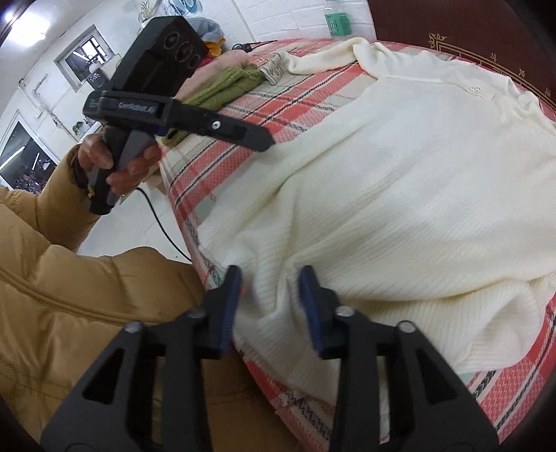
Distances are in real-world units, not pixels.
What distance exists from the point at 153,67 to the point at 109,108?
0.050 metres

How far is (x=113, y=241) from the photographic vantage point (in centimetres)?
166.3

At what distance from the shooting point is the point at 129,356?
52mm

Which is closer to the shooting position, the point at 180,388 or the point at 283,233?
the point at 180,388

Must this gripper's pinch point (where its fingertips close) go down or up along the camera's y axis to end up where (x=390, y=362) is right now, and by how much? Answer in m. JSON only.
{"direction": "down", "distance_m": 0.021}

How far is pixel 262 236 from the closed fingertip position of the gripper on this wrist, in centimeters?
4.0

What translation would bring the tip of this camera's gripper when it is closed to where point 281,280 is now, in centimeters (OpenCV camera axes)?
(0.8, 0.4, 0.9)

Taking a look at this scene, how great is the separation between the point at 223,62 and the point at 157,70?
1.074ft

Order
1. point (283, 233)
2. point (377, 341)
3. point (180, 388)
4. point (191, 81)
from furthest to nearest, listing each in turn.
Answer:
point (191, 81) → point (283, 233) → point (377, 341) → point (180, 388)

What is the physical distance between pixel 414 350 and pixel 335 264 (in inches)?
3.14

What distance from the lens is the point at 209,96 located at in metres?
0.353

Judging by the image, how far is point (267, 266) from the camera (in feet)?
0.476

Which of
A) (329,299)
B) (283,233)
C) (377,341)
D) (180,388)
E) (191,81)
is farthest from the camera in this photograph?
(191,81)

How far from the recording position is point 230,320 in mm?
87

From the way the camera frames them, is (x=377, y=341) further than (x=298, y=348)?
No

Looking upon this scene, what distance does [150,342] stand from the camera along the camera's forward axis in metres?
0.065

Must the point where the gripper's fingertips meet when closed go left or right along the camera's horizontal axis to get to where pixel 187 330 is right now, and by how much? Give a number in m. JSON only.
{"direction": "left", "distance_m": 0.032}

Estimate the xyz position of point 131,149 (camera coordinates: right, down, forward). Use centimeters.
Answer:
(-11.9, -6.0, 15.2)

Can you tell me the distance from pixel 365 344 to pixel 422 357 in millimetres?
26

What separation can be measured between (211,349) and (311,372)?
0.236ft

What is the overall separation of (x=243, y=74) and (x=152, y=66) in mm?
286

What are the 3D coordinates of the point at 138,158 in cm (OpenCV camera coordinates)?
(-11.5, -5.4, 15.9)

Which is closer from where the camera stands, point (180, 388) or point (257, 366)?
point (180, 388)

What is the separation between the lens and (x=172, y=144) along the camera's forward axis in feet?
1.164

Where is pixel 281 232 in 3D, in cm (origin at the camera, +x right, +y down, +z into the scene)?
(0.9, 0.9, 15.5)

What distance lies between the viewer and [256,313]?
132 mm

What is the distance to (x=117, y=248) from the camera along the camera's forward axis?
1.557 meters
